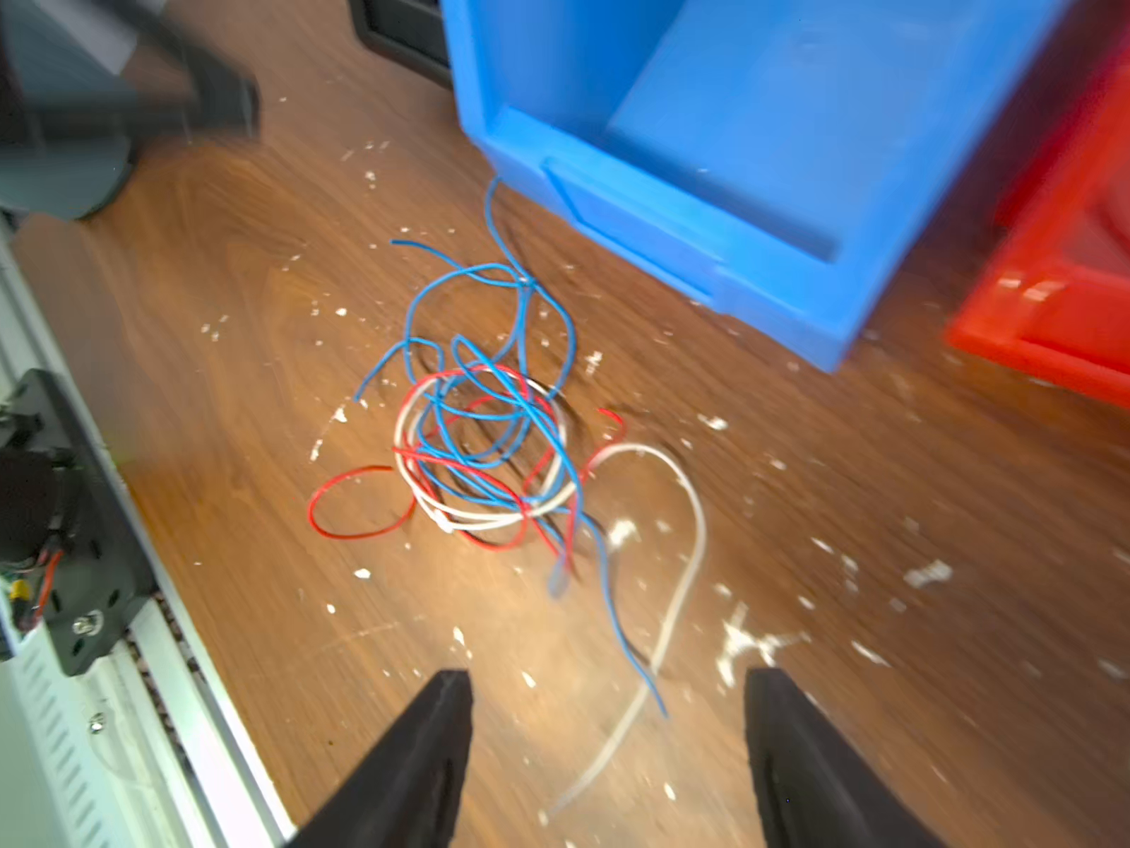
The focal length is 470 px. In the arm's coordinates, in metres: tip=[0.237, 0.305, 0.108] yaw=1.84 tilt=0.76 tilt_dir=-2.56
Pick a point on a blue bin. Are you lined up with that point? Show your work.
Blue bin: at (746, 139)
Going straight down, the gripper lands at: (657, 634)
Error right in the picture: about 0.045 m
Error up in the picture: about 0.190 m
Picture right, in the arm's axes = (cos(yaw), sin(yaw)) = (cos(1.84), sin(1.84)) = (-0.266, 0.964)
Picture up, in the arm's axes = (-sin(yaw), cos(yaw)) = (-0.964, -0.266)
Move = error right * picture right + error up * picture up = 0.045 * (-0.266, 0.964) + 0.190 * (-0.964, -0.266) = (-0.195, -0.007) m
Target = tip + move = (0.237, 0.305) + (-0.195, -0.007) = (0.042, 0.298) m
Length of the move = sqrt((-0.195)^2 + (-0.007)^2) = 0.195 m
Lined up (within 0.02 m)? 0.195 >= 0.02, so no
